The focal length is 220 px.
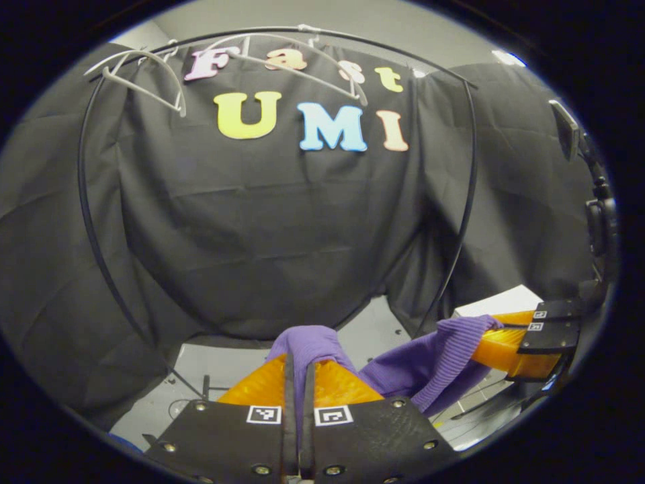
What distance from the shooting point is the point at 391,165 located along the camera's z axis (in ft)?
3.622

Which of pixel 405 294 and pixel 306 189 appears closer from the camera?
pixel 306 189

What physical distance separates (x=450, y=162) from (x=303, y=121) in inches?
32.44

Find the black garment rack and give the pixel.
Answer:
(473, 175)

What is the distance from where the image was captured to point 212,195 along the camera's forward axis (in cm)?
80.6

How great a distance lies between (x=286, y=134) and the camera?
2.838 ft

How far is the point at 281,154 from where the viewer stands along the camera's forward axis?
34.73 inches

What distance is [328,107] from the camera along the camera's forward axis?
900mm

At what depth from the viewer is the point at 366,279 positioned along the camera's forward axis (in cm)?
129.8

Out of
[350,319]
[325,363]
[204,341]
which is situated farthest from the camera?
[350,319]

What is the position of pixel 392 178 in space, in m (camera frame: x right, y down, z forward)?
(0.407, -0.406, 1.133)

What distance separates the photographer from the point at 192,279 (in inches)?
34.13

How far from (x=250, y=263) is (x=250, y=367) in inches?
24.81

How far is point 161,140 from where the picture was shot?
2.117 ft

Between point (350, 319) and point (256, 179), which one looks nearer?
point (256, 179)

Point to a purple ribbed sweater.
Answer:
(428,370)

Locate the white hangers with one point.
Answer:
(145,70)

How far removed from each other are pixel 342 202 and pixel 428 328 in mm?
1114

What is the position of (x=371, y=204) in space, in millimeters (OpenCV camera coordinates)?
(264, -225, 1116)

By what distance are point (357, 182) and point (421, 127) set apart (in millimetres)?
664
